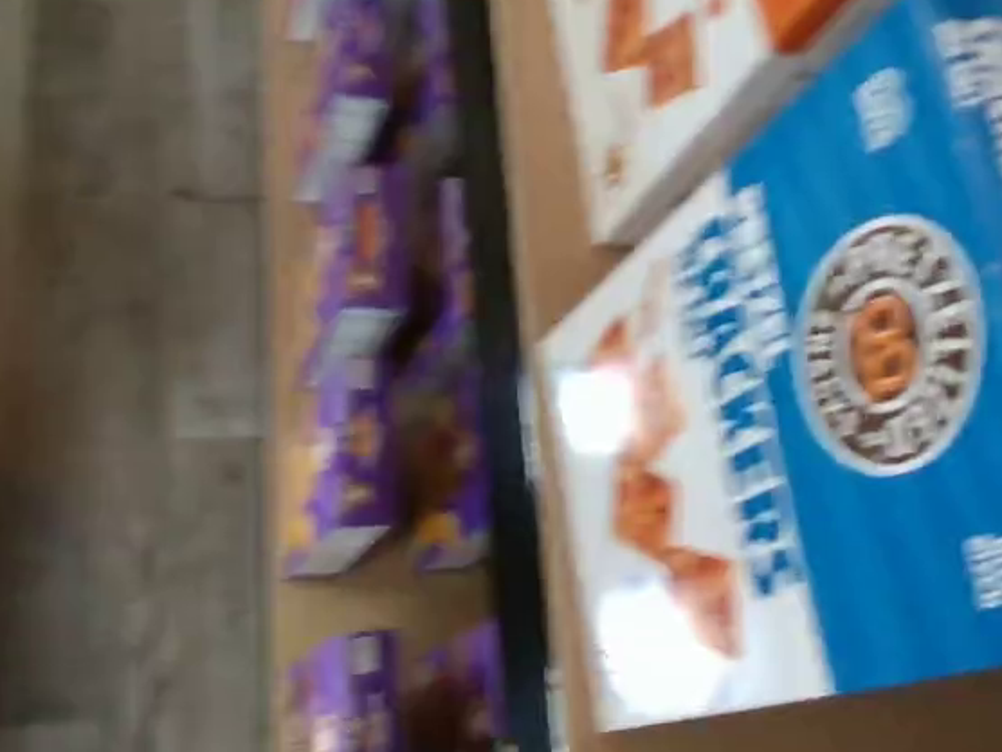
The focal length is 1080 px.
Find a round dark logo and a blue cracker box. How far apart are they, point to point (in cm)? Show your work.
Round dark logo: at (891, 323), depth ~ 24.1 cm
Blue cracker box: at (943, 219), depth ~ 22.9 cm
Gap in the image plane ~ 2.3 cm
Depth gap = 24.1 - 22.9 = 1.2 cm
Distance = sqrt(gap in the image plane**2 + depth gap**2) = sqrt(2.3**2 + 1.2**2) = 2.6 cm
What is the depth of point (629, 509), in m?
0.343
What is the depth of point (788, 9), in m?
0.317
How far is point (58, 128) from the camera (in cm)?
113.4
